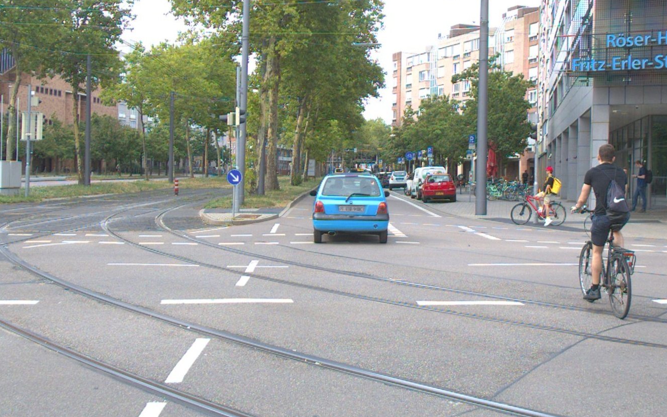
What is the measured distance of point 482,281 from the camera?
461 inches

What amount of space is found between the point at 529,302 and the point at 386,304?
185 cm

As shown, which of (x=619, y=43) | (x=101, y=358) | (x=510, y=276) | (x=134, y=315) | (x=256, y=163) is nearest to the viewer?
(x=101, y=358)

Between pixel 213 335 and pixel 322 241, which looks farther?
pixel 322 241

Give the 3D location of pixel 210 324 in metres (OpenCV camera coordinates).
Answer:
(-1.26, 1.13, 8.41)

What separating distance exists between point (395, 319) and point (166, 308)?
8.55 ft

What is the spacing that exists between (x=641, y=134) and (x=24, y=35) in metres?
29.5

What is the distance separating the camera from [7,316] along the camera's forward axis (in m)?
8.81

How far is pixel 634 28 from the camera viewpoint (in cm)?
2805

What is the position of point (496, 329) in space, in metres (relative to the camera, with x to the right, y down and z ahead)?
(1.66, 1.17, 8.34)

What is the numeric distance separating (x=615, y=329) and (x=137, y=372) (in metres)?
4.92

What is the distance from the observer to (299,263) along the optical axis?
555 inches

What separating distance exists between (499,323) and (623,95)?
73.3ft

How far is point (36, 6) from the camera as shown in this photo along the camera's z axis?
36.3 meters

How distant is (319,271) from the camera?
12.8 m

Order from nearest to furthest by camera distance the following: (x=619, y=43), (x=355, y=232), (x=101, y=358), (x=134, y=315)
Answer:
(x=101, y=358) → (x=134, y=315) → (x=355, y=232) → (x=619, y=43)

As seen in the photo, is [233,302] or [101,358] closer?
[101,358]

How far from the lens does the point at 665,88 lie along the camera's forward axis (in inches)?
1105

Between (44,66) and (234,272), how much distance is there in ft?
126

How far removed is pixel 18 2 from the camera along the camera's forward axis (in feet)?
122

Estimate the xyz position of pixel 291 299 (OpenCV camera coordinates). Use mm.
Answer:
(-515, 1072, 10166)

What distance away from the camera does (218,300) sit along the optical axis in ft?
32.3

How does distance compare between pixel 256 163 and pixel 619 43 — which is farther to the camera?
pixel 256 163
